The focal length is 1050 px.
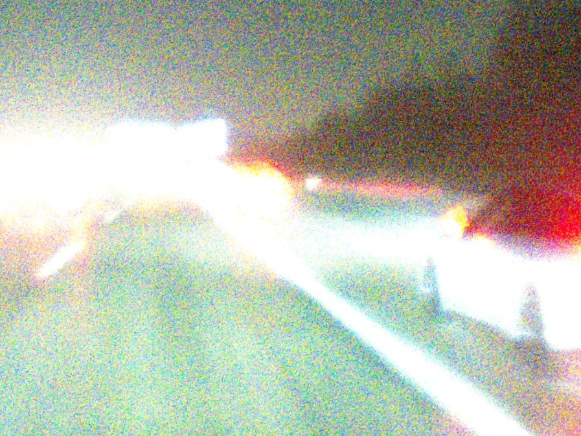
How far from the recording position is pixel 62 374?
771 centimetres

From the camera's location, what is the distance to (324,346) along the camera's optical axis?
945cm

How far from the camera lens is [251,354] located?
8901 millimetres

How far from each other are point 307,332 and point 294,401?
2.91m

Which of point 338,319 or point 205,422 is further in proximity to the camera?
point 338,319

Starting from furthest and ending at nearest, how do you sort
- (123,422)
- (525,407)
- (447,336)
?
(447,336) > (525,407) > (123,422)

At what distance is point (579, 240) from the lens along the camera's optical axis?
7.85m

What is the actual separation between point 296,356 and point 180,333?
57.8 inches

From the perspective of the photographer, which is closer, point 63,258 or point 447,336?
point 447,336

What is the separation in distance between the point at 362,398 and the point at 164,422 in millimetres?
1422

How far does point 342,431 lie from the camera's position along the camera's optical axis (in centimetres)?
630

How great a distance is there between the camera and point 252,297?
1275cm

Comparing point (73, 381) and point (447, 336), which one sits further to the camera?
point (447, 336)

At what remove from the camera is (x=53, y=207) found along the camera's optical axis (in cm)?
3192

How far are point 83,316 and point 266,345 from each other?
8.51 feet

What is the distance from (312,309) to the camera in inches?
464

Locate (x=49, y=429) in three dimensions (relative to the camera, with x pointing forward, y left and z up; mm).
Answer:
(6165, 1431, -1202)

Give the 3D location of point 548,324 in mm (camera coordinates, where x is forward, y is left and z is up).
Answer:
(8067, -1905, -749)

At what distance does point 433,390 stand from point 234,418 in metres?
1.74

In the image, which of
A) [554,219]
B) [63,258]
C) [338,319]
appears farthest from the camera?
[63,258]

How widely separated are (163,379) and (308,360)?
1522 millimetres

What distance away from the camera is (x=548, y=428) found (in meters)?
6.55

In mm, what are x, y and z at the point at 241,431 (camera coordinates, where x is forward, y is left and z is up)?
(6325, 300, -1216)
